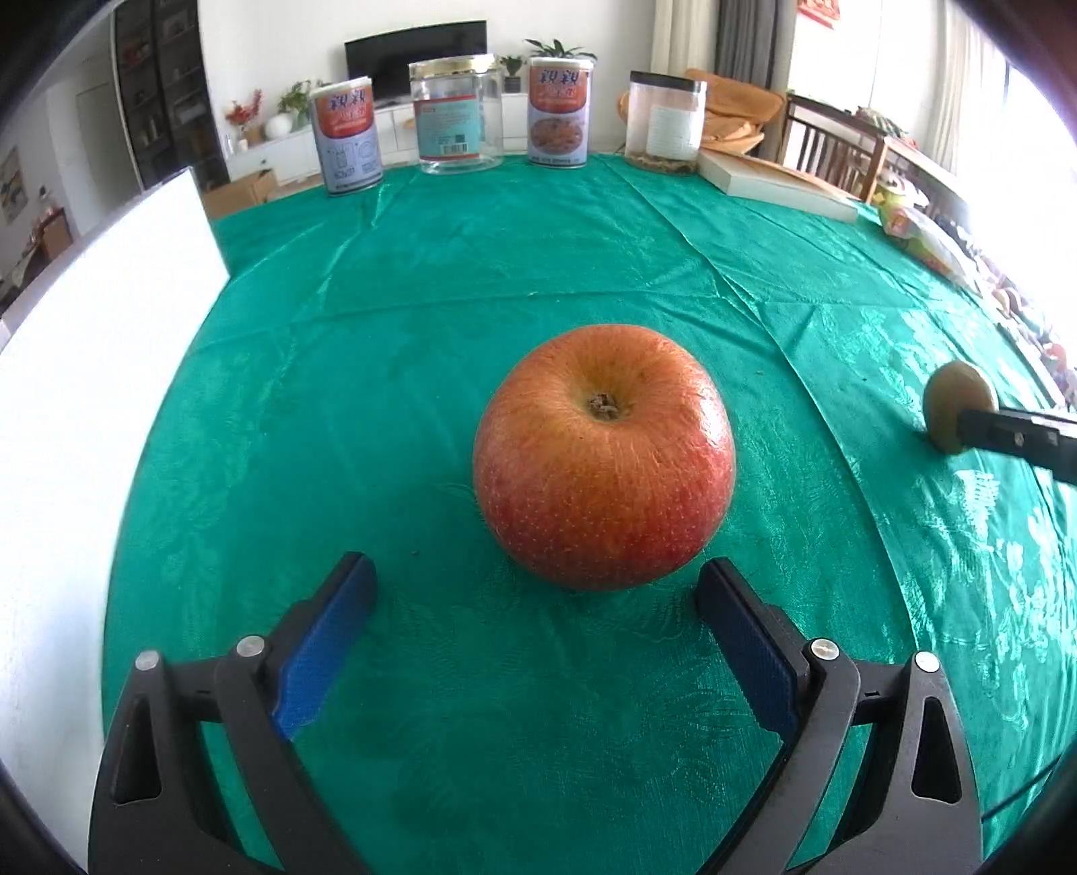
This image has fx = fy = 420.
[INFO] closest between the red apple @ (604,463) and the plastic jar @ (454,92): The red apple.
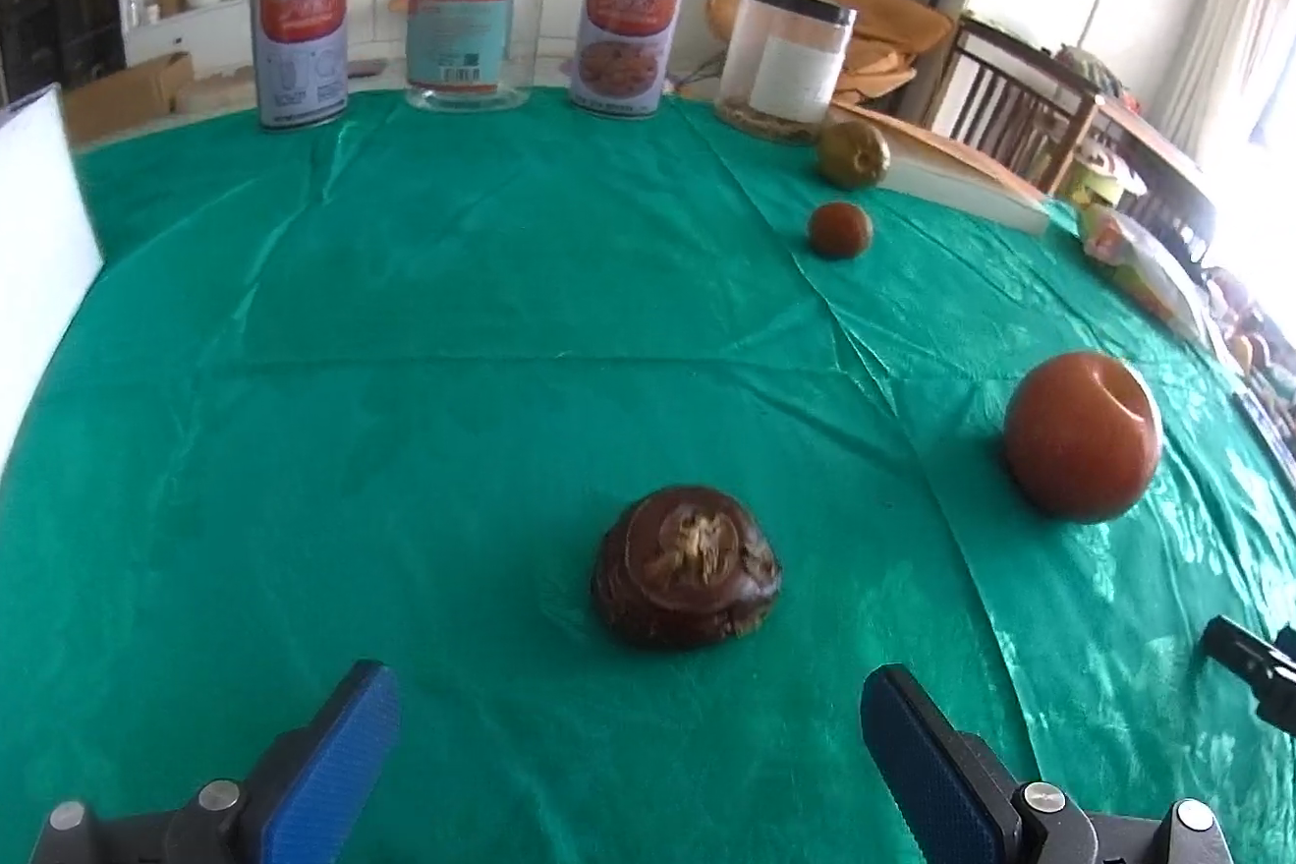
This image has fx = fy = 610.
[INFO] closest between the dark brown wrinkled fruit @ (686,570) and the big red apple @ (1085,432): The dark brown wrinkled fruit.
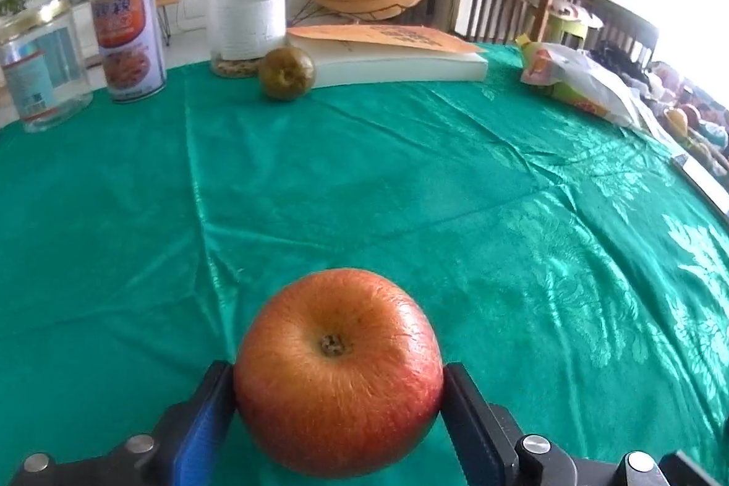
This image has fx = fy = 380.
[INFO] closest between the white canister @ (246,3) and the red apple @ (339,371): The red apple.
